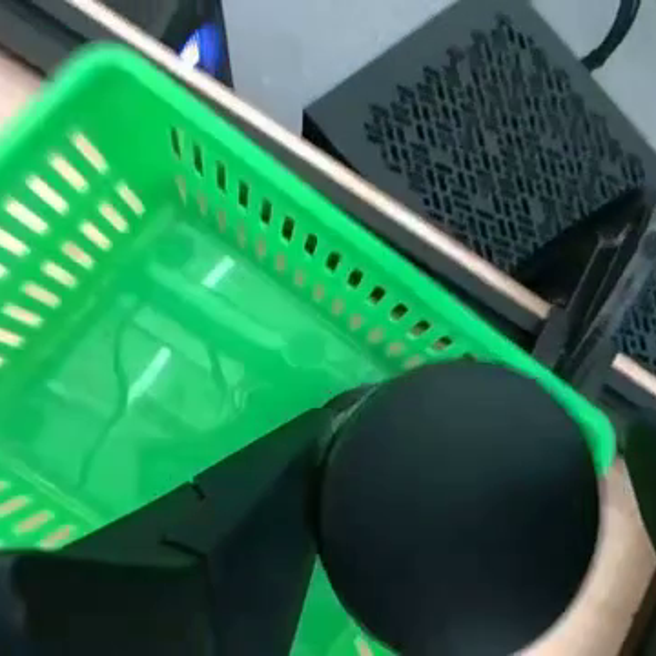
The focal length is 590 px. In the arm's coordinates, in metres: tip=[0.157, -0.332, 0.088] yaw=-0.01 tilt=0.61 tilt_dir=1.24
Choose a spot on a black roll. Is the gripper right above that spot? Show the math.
Black roll: at (456, 481)
Going straight down, the gripper lands at: (475, 430)
Gap right in the picture ≈ -0.010 m
Gap up in the picture ≈ -0.008 m
Picture right, in the arm's axes = (cos(yaw), sin(yaw)) = (cos(-0.01), sin(-0.01)) = (1.000, -0.010)
Picture up, in the arm's axes = (-sin(yaw), cos(yaw)) = (0.010, 1.000)
Move = gap right × picture right + gap up × picture up = -0.010 × (1.000, -0.010) + (-0.008) × (0.010, 1.000) = (-0.010, -0.008) m
New position = tip + move = (0.157, -0.332) + (-0.010, -0.008) = (0.147, -0.340) m
Length of the move = √((-0.010)² + (-0.008)²) = 0.013 m
Lined up (within 0.02 m)? 0.013 < 0.02, so yes
